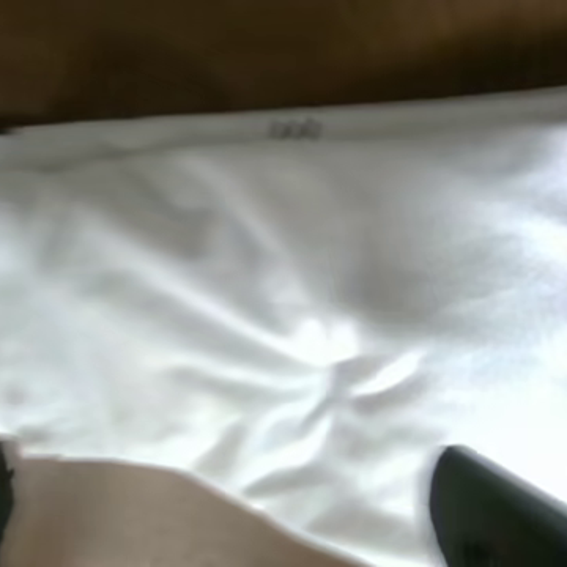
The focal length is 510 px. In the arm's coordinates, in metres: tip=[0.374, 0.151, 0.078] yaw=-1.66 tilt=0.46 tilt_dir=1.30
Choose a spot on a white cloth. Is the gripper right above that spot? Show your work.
White cloth: at (259, 300)
Going straight down, the gripper lands at: (334, 313)
Gap right in the picture ≈ -0.026 m
Gap up in the picture ≈ 0.000 m
Picture right, in the arm's axes = (cos(yaw), sin(yaw)) = (cos(-1.66), sin(-1.66)) = (-0.089, -0.996)
Picture up, in the arm's axes = (-sin(yaw), cos(yaw)) = (0.996, -0.089)
Move = gap right × picture right + gap up × picture up = -0.026 × (-0.089, -0.996) + 0.000 × (0.996, -0.089) = (0.002, 0.026) m
New position = tip + move = (0.374, 0.151) + (0.002, 0.026) = (0.376, 0.177) m
Distance to move = √(0.002² + 0.026²) = 0.026 m
Lined up (within 0.02 m)? 0.026 ≥ 0.02, so no
